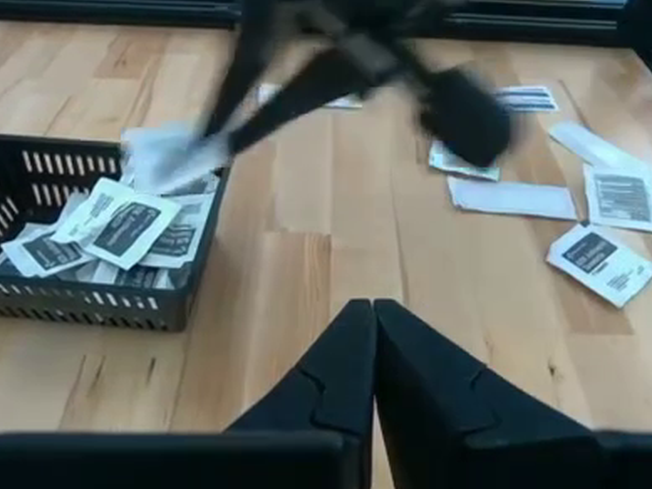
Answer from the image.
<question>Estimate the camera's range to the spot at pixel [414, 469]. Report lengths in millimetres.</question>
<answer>78 millimetres</answer>
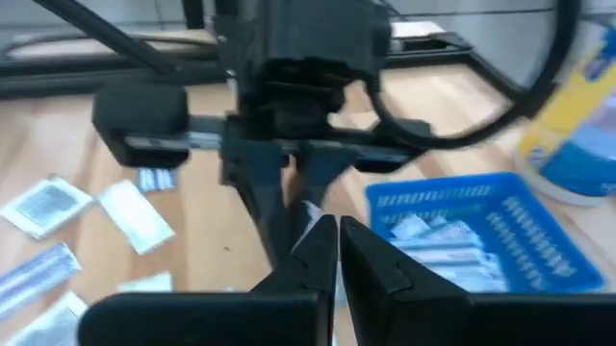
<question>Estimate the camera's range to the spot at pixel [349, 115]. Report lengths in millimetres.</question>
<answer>431 millimetres</answer>
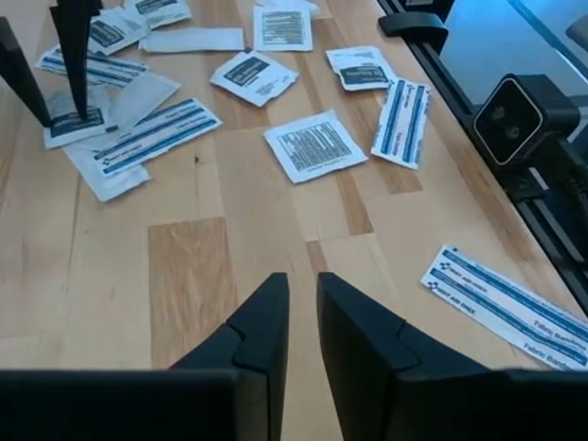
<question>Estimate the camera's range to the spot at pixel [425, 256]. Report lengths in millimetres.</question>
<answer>237 millimetres</answer>
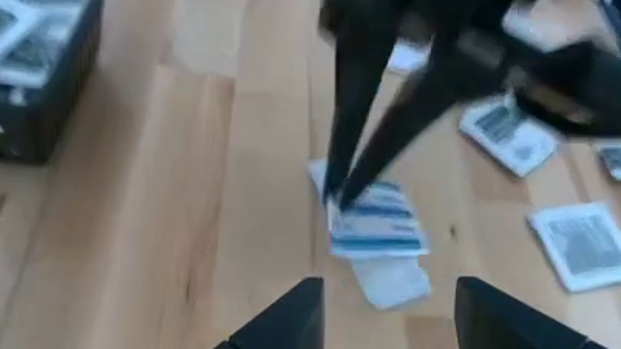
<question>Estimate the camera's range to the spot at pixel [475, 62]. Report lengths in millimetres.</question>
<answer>194 millimetres</answer>
